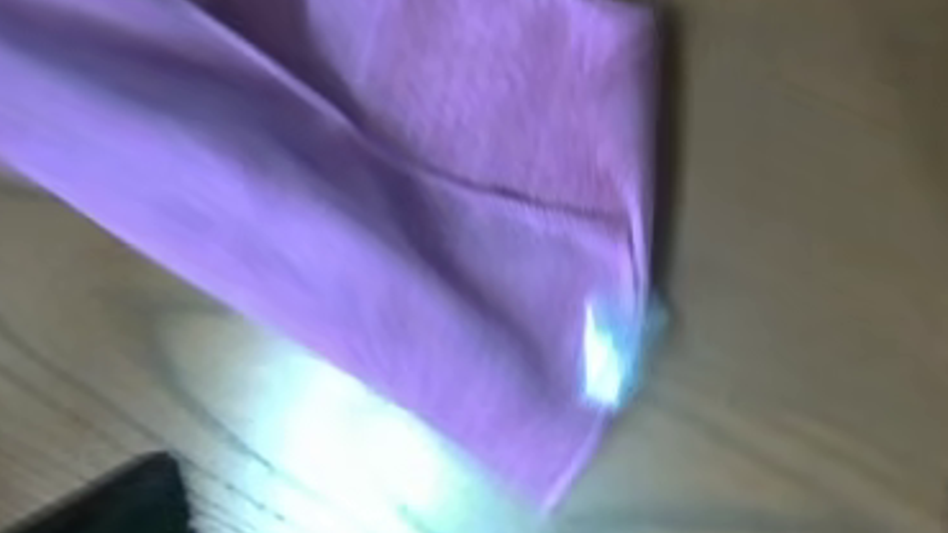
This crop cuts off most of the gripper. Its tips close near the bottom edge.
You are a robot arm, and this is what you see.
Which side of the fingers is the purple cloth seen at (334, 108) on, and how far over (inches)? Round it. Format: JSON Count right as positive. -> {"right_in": -3}
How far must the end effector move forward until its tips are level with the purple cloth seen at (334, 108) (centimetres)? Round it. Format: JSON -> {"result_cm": 23}
